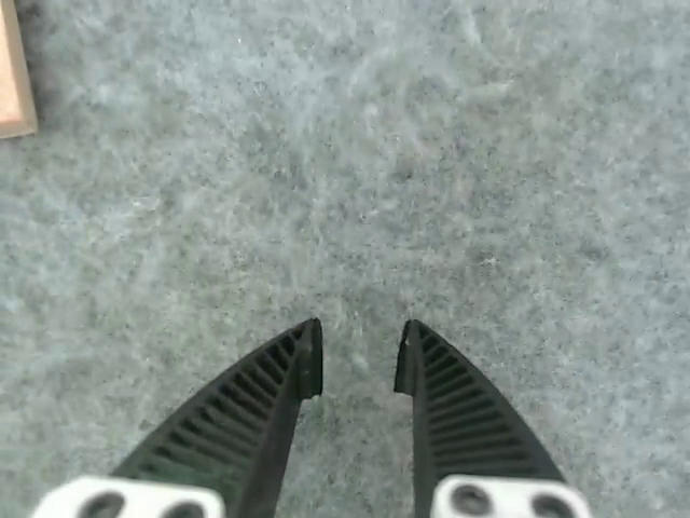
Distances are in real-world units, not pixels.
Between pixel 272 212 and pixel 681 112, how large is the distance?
142 millimetres

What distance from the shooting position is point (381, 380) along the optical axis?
0.142 meters

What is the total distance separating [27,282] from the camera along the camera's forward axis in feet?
0.434

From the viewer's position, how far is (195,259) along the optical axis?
13.9cm

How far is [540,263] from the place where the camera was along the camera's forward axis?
6.06 inches

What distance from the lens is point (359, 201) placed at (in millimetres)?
148

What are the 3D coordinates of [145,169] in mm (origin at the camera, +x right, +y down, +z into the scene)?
(-55, -23, 140)

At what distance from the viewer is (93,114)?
0.140 meters

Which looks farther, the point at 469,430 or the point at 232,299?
the point at 232,299

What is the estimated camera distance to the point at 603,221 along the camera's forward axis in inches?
6.23

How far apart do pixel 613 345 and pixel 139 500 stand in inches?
5.58

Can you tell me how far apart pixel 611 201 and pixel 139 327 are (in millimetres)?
150

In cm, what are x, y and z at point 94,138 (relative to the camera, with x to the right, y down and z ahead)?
(-6.9, -3.2, 13.9)

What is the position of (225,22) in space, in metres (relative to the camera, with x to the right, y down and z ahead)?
(-0.034, -0.070, 0.149)

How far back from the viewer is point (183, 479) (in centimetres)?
7.8

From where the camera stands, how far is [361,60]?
6.05 inches

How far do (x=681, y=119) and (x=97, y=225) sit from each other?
18.9 centimetres

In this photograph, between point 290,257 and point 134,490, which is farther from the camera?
point 290,257

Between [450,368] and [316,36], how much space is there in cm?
10.7

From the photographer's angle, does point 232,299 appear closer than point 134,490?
No

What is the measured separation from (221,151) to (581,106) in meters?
0.117
